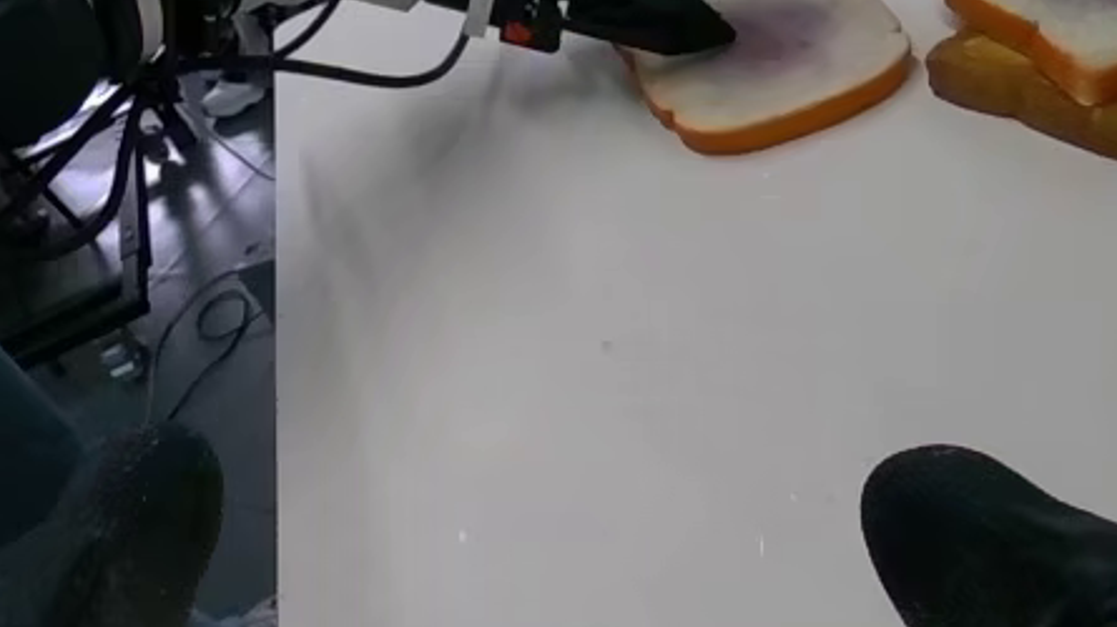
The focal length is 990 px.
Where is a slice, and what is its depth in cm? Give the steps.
Position in the image: (819, 56)
Opposite edges: (653, 111), (883, 5)
Size in pixels = √((883 - 653)² + (111 - 5)²) = 253 px
Real size ≈ 10.4 cm
Distance = focal length × real size / size in pixels = 990 × 10.4 / 253 = 40.7 cm
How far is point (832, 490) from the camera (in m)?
0.264
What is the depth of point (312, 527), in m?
0.326
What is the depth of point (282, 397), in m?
0.379
